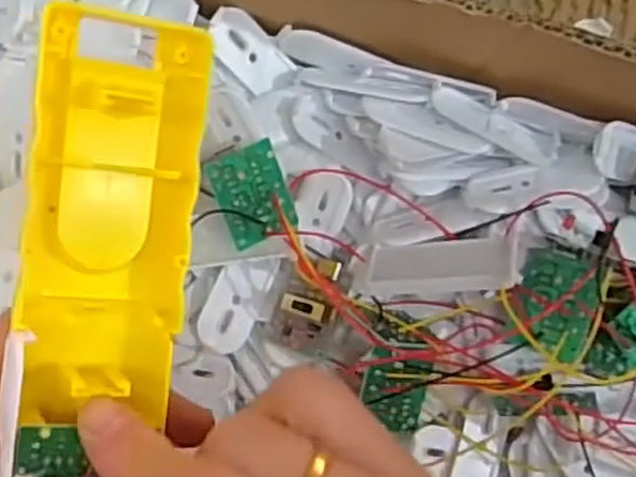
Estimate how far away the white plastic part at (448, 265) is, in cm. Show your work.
Endpoints: (355, 279), (520, 262)
Actual span ≈ 5.9 cm
Span in the image = sqrt((520 - 355)^2 + (279 - 262)^2) = 166 px
Focal length ≈ 790 px
Distance from the camera = focal length * actual span / span in the image = 790 * 5.9 / 166 = 28.1 cm
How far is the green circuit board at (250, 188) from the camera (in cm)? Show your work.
Endpoints: (228, 149), (271, 235)
Actual span ≈ 3.5 cm
Span in the image = sqrt((271 - 228)^2 + (235 - 149)^2) = 96 px
Distance from the camera = focal length * actual span / span in the image = 790 * 3.5 / 96 = 28.8 cm
